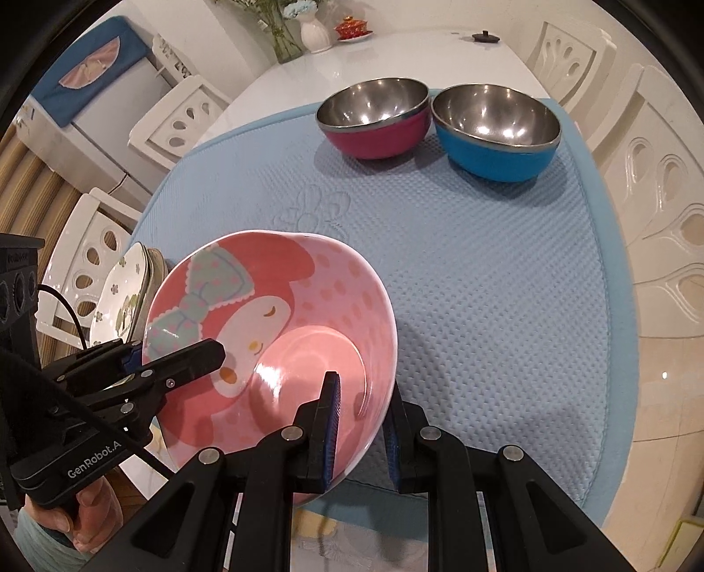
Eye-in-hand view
Work out whether the spot at pixel (207, 265) or the spot at pixel (332, 89) is the more distant one.
a: the spot at pixel (332, 89)
b: the spot at pixel (207, 265)
a
Depth of the spot at pixel (298, 149) from the viewer?
a: 437 mm
b: 117 mm
c: 182 mm
d: 282 mm
d
How far are the spot at pixel (560, 419) and the spot at pixel (267, 388) from each other?
a: 183 mm
b: 352 mm
c: 49 mm
d: 94 mm
a
Is the spot at pixel (466, 369) nearer the camera than the spot at pixel (412, 488), or is it the reverse?
a: the spot at pixel (466, 369)
b: the spot at pixel (412, 488)
b
